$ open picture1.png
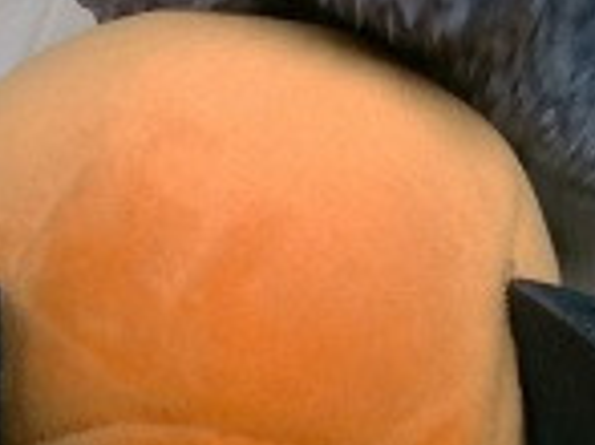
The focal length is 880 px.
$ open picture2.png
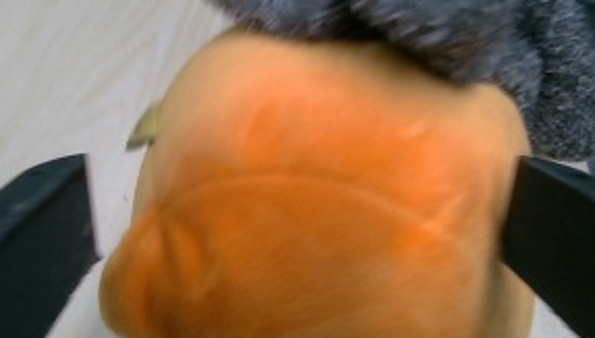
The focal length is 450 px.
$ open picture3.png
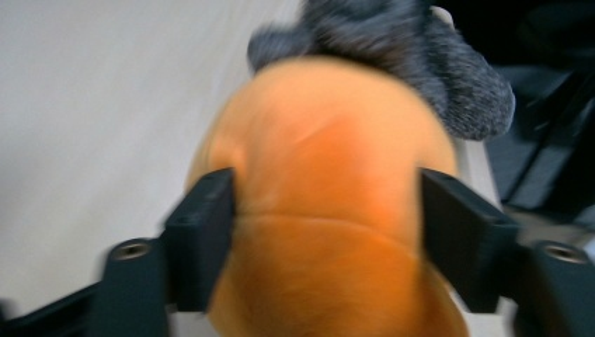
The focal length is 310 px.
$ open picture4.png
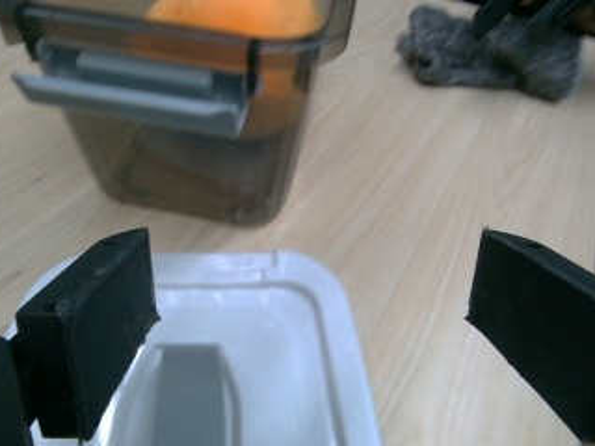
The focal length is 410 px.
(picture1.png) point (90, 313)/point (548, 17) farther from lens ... point (548, 17)
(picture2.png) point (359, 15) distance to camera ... 4 inches
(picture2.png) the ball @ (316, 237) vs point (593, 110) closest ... the ball @ (316, 237)
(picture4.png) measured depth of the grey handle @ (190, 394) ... 7 inches
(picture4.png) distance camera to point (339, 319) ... 8 inches
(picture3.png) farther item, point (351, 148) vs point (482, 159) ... point (482, 159)
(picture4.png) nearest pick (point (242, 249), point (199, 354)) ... point (199, 354)
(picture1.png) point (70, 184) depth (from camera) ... 4 inches
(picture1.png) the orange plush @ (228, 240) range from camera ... 3 inches
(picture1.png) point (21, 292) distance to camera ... 4 inches
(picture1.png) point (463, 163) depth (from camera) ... 4 inches
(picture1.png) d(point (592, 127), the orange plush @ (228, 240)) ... 5 inches
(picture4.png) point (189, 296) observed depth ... 8 inches
